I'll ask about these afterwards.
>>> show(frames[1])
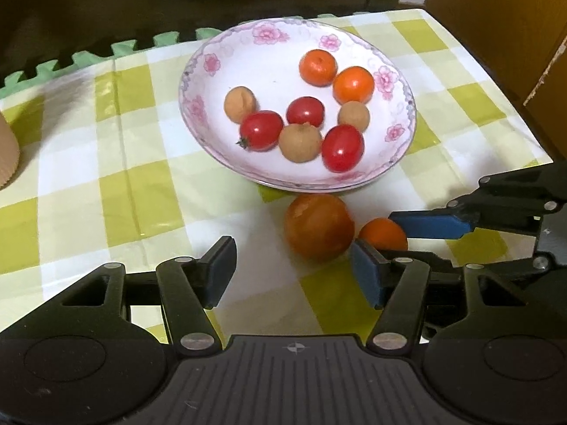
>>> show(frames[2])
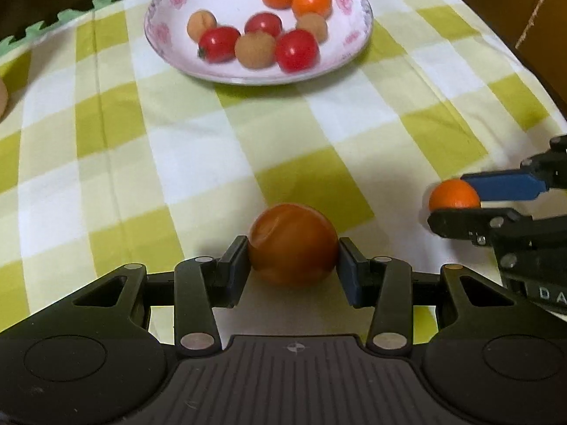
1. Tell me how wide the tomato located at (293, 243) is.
About 37 mm.
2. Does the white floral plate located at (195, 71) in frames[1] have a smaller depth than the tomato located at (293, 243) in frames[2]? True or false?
False.
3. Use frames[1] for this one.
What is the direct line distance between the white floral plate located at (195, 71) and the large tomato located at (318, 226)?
About 155 mm.
